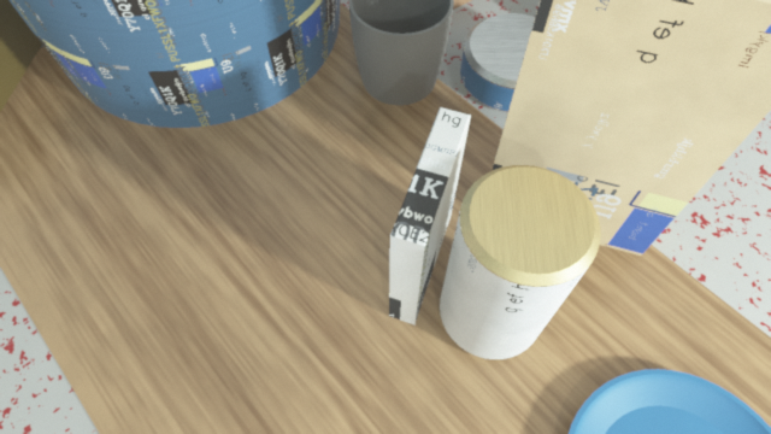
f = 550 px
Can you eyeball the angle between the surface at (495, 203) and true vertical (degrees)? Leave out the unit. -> 90
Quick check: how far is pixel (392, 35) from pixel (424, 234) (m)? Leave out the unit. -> 0.18
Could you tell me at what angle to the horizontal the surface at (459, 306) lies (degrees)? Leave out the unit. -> 90
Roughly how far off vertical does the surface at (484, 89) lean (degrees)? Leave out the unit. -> 0
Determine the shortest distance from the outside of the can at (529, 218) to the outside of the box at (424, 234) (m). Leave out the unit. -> 0.01
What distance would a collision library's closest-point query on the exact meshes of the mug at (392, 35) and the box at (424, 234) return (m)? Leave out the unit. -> 0.10
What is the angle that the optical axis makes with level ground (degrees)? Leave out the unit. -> 59
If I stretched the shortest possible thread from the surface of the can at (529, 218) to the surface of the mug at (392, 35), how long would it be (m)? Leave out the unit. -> 0.15
